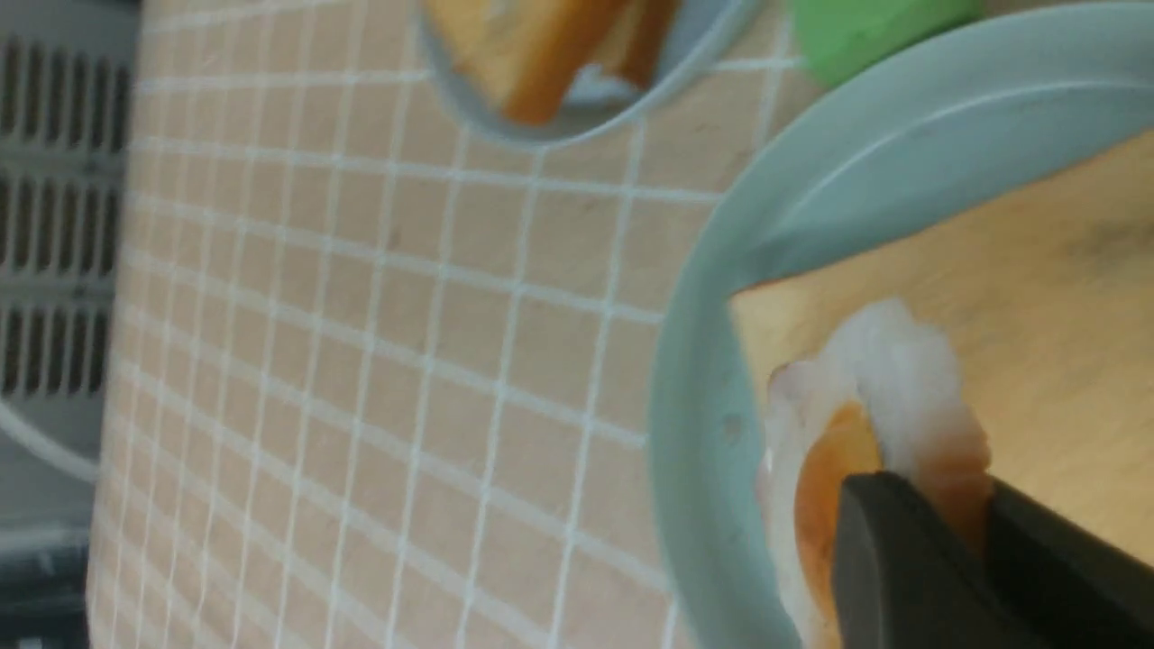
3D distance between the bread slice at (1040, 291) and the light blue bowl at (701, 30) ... 0.134 meters
